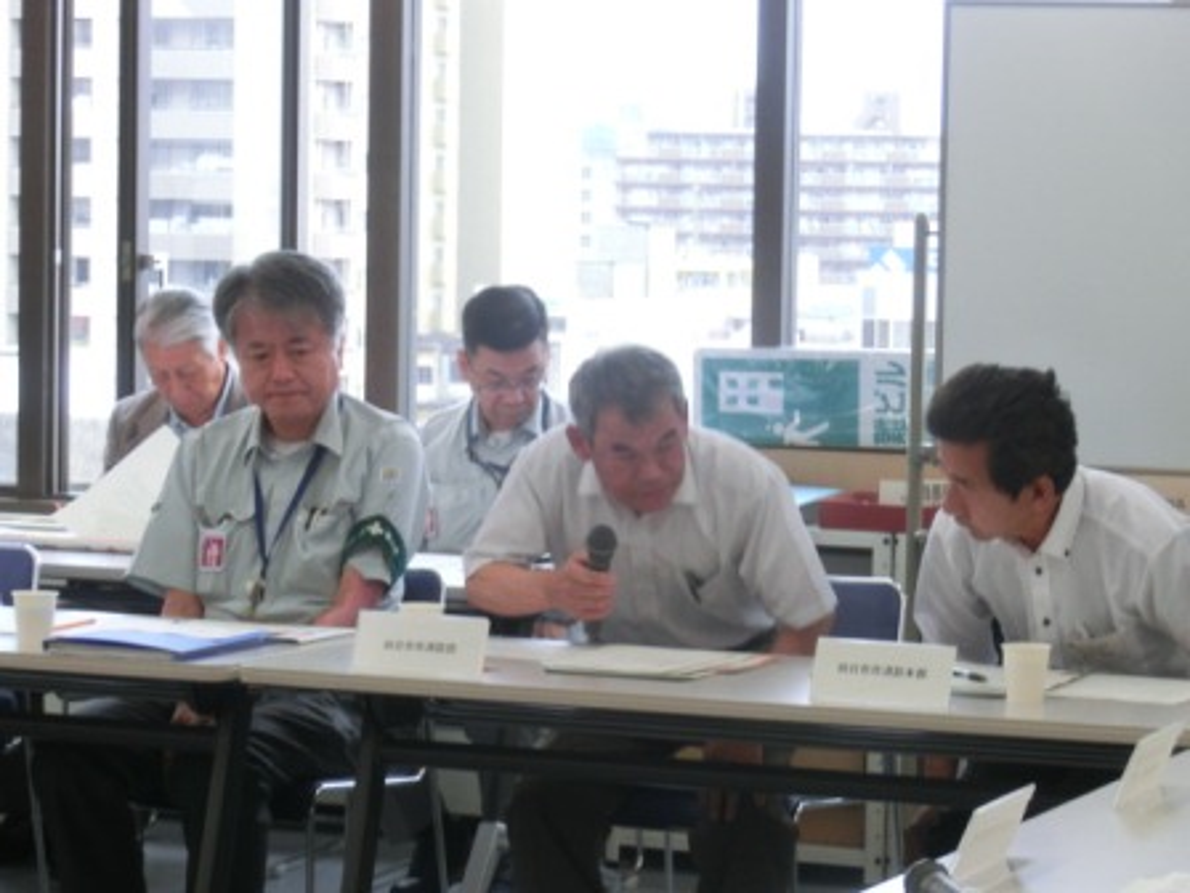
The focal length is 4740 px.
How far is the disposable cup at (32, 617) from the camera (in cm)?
739.7
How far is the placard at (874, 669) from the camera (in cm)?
692.6
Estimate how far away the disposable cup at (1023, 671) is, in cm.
703.7
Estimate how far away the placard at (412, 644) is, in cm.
716.3
